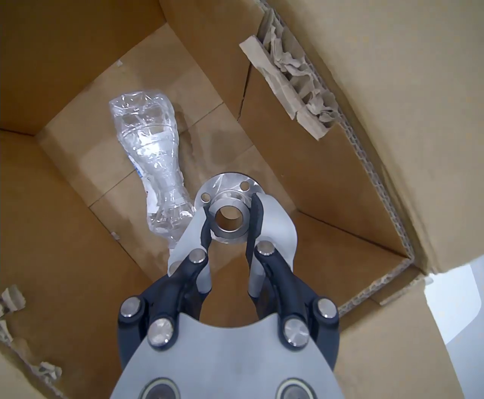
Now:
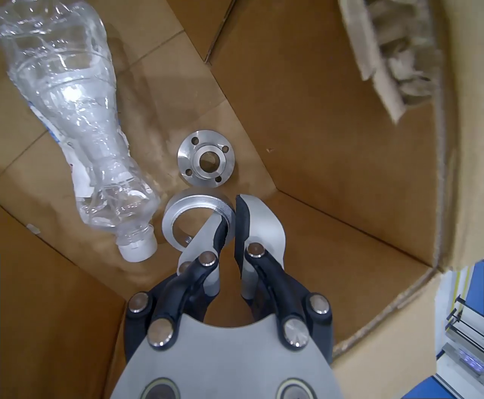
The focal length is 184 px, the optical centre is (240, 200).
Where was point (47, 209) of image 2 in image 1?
[127, 222]
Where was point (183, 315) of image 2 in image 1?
on the gripper
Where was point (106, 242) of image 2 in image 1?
[161, 250]
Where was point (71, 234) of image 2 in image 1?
[139, 241]
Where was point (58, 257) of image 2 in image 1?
[128, 257]
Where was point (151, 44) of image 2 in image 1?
[202, 113]
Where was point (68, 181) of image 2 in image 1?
[143, 203]
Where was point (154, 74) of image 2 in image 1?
[203, 132]
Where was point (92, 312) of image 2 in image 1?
hidden
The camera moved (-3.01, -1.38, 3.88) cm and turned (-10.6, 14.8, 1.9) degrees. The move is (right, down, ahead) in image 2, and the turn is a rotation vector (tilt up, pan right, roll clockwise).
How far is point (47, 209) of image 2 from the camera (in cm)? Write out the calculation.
Match in image 1: (127, 222)
Lens distortion: too large to triangulate
Estimated depth ≈ 15.6 cm
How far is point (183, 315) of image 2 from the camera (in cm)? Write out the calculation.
Match in image 1: it moves with the camera, so can't triangulate
Estimated depth ≈ 6.4 cm
